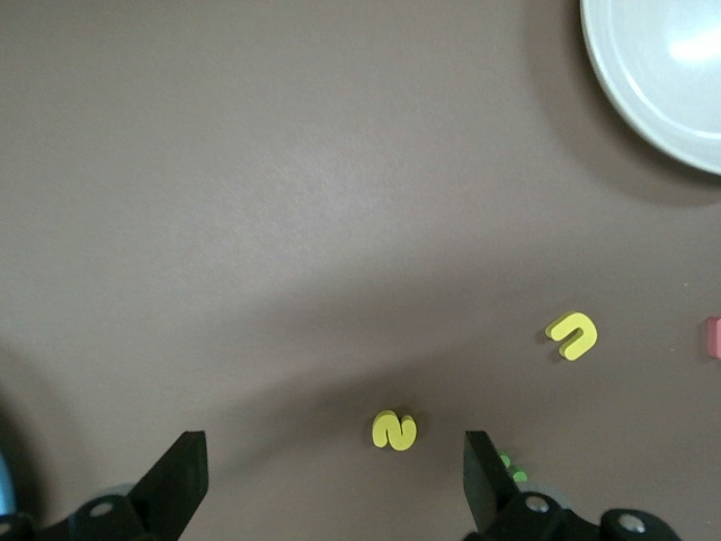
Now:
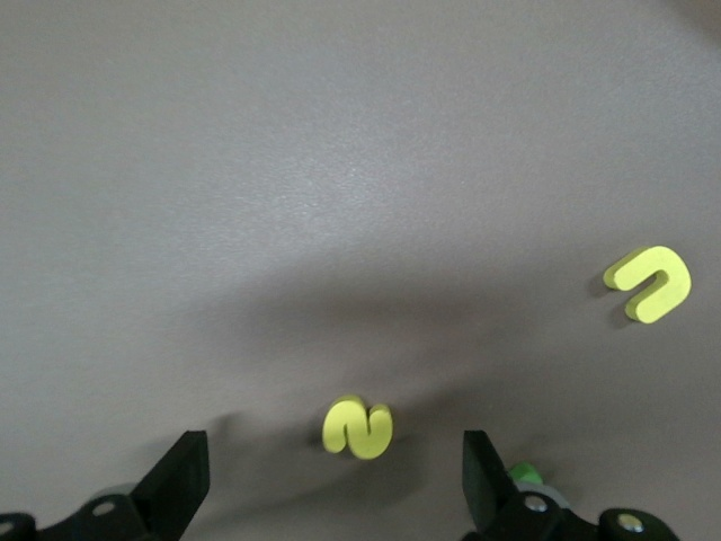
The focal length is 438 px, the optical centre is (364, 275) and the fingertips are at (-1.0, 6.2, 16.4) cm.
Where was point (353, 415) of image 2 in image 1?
[391, 423]
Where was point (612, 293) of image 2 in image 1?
[550, 341]
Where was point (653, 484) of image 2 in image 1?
[580, 463]
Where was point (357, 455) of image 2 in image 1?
[395, 448]
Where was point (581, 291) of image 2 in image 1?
[531, 339]
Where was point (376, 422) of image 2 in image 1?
[406, 427]
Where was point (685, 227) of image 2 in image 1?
[594, 301]
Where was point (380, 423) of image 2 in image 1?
[408, 427]
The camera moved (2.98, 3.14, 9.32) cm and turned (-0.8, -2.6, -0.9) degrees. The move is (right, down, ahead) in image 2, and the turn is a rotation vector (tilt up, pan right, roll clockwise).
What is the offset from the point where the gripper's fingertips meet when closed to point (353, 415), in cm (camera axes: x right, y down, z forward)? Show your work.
Match in image 1: (391, 423)
Lens distortion: small
Without the rotation = (391, 423) rotated by (0.8, 2.6, 0.9) degrees = (409, 417)
Shift in x = 409 - 353 = 56 px
Pixels from centre = 409 - 364 = 45 px
Depth = (focal length * move right - pixels from centre * move ahead) / shift = (438 * 2.98 - 45 * 9.32) / 56 = (1305.24 - 419.4) / 56 = 885.84 / 56 = 15.8 cm
Right of the camera = (x - centre x) * depth / focal length = (353 - 364) * 15.8 / 438 = -0.4 cm
Down from the camera = (y - centre y) * depth / focal length = (415 - 275) * 15.8 / 438 = 5.1 cm
Offset = (right, down, depth) - fingertips = (-0.4, 5.1, 15.8) - (-1.0, 6.2, 16.4) = (0.6, -1.1, -0.6) cm
Between the fingers? maybe
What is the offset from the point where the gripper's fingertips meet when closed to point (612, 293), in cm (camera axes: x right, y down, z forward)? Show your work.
Match in image 1: (550, 341)
Lens distortion: small
Without the rotation = (550, 341) rotated by (0.8, 2.6, 0.9) degrees = (572, 339)
Shift in y = 339 - 293 = 46 px
Pixels from centre = 339 - 275 = 64 px
Depth = (focal length * move down - pixels from centre * move ahead) / shift = (438 * 3.14 - 64 * 9.32) / 46 = (1375.32 - 596.48) / 46 = 778.84 / 46 = 16.9 cm
Right of the camera = (x - centre x) * depth / focal length = (612 - 364) * 16.9 / 438 = 9.6 cm
Down from the camera = (y - centre y) * depth / focal length = (293 - 275) * 16.9 / 438 = 0.7 cm
Offset = (right, down, depth) - fingertips = (9.6, 0.7, 16.9) - (-1.0, 6.2, 16.4) = (10.6, -5.5, 0.5) cm
Between the fingers? no
